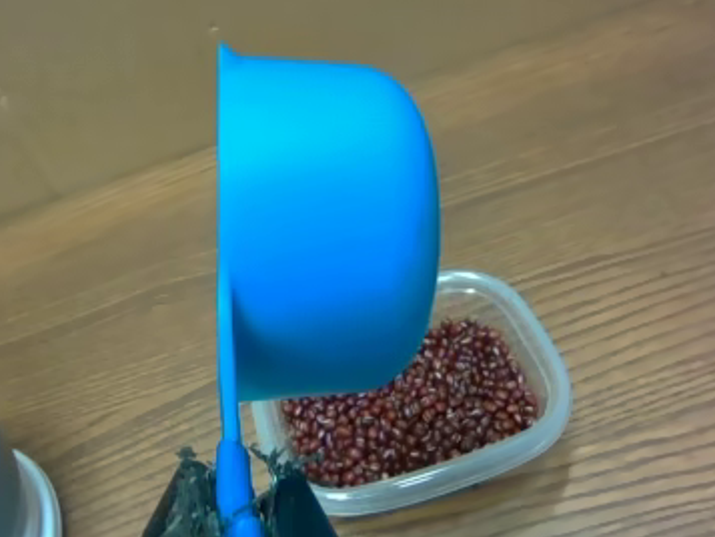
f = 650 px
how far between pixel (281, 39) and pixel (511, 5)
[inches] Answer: 8.5 inches.
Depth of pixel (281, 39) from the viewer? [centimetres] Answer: 56.2 centimetres.
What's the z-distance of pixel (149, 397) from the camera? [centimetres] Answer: 44.7 centimetres.
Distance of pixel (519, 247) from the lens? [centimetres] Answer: 49.2 centimetres.
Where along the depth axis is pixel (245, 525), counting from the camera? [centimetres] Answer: 7.1 centimetres.
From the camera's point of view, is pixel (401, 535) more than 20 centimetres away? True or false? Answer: True.
